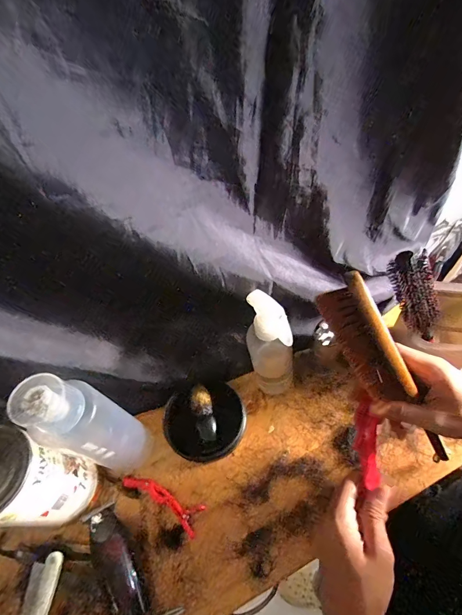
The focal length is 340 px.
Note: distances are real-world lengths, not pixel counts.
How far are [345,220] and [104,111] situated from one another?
249 mm

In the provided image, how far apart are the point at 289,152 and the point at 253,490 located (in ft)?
1.19

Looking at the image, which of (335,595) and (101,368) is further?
(101,368)

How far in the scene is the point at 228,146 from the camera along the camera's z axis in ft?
0.85

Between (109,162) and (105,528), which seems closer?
(109,162)

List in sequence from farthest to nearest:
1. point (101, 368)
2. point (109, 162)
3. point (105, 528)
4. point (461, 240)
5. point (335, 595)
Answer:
point (461, 240), point (105, 528), point (101, 368), point (335, 595), point (109, 162)

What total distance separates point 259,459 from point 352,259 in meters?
0.27

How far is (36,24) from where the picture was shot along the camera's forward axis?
186 millimetres

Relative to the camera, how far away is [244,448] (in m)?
0.42

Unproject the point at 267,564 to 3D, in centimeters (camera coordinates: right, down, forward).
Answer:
(4.0, 28.3, 34.1)

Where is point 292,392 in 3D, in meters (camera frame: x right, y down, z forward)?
(0.087, 0.119, 0.450)

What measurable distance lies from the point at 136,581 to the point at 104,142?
413 mm

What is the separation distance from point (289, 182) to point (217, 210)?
2.67 inches

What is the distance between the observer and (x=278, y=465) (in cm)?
39.9

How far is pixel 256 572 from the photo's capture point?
0.34 metres

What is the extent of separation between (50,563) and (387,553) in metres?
0.34

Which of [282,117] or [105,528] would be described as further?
[105,528]

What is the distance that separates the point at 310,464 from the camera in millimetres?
391

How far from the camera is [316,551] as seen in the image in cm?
33.8

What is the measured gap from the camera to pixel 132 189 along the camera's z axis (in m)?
0.24

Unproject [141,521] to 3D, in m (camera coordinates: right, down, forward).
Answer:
(-0.102, 0.253, 0.385)

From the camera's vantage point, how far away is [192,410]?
16.54 inches

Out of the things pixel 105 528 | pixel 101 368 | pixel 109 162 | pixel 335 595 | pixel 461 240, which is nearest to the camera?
pixel 109 162
